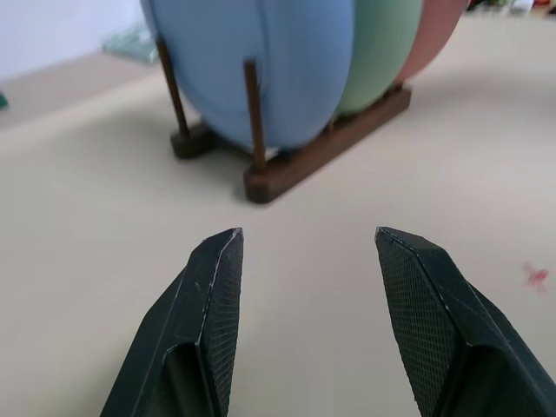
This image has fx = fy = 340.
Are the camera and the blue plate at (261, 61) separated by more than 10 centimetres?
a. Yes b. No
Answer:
a.
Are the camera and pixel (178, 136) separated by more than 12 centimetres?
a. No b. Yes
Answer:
b.
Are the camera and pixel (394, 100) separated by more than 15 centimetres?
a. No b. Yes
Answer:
b.
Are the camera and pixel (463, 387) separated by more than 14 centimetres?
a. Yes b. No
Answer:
b.
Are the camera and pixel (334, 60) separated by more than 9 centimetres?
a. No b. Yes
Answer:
b.
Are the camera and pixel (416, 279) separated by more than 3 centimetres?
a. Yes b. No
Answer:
a.
